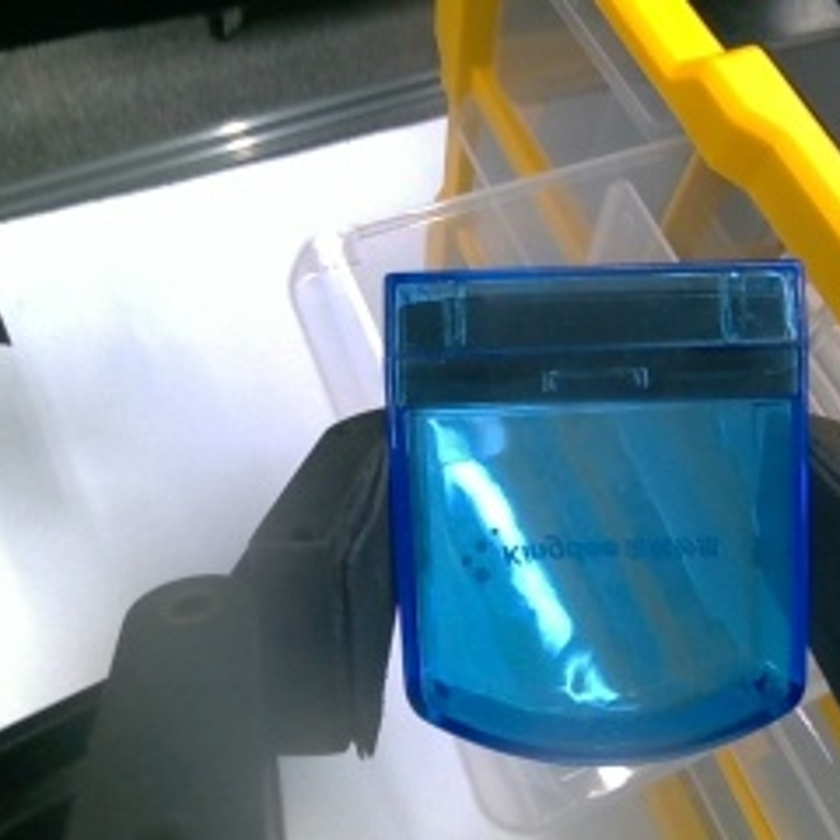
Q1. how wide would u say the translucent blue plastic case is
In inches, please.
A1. 2 inches.

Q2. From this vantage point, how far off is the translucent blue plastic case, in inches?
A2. 3 inches.

